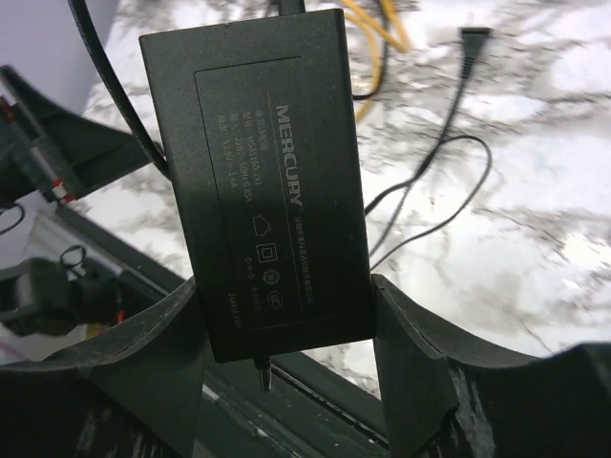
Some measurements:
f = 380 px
Measured across, the black power brick at pixel column 253, row 94 comes to 5.7 centimetres.
Of the black power brick at pixel column 253, row 94 and the black plug at pixel column 474, row 37, the more distant from the viewpoint is the black plug.
The longest measurement of the black power brick at pixel column 253, row 94 is around 10.3 centimetres.
